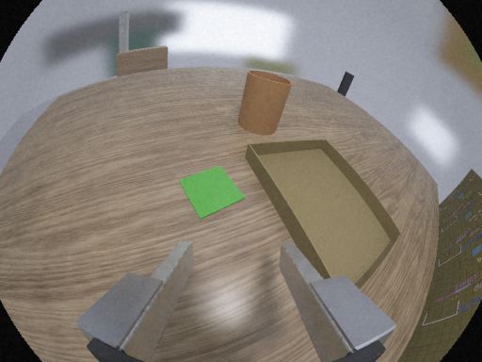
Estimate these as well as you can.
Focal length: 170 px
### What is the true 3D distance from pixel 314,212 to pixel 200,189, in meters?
about 0.16 meters

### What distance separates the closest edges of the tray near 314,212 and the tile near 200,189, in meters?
about 0.03 meters

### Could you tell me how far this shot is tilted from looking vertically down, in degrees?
about 43 deg

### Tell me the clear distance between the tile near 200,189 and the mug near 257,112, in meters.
about 0.12 meters

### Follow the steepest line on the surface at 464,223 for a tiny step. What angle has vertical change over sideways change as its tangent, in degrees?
about 90 deg

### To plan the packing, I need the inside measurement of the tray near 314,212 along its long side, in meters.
about 0.24 meters

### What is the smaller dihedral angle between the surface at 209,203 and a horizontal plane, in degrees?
about 0 deg

